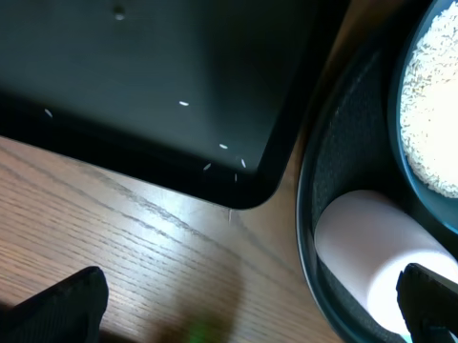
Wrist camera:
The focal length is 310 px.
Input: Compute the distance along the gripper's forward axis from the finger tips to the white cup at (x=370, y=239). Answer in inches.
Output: 3.2 inches
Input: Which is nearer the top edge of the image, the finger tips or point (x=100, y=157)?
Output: Point (x=100, y=157)
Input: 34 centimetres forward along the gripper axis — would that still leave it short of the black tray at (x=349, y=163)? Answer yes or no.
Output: No
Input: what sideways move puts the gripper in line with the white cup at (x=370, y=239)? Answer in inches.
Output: Right by 2.8 inches
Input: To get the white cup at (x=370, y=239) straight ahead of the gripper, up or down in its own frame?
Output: Down
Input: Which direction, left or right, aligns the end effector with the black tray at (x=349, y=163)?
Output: Right
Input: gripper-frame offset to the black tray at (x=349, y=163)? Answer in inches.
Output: Right by 3.0 inches, down by 1.1 inches and forward by 5.8 inches
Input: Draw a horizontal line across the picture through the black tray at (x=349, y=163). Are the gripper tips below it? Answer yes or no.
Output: Yes
